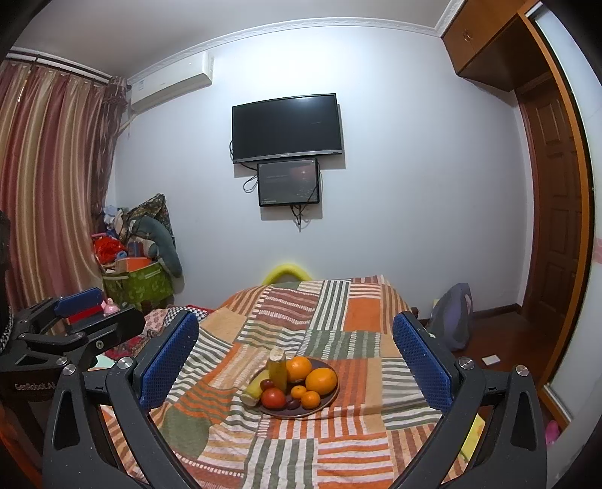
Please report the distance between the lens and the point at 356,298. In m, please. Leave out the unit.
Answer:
0.80
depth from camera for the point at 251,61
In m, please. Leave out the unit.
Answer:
1.37
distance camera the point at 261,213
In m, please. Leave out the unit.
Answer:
1.57
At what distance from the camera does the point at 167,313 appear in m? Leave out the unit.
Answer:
1.06
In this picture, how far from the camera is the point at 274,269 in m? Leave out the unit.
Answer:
1.62
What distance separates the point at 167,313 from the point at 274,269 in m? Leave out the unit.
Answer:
0.79
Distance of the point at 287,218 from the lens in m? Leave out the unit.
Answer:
1.55
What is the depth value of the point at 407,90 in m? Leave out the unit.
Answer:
1.25
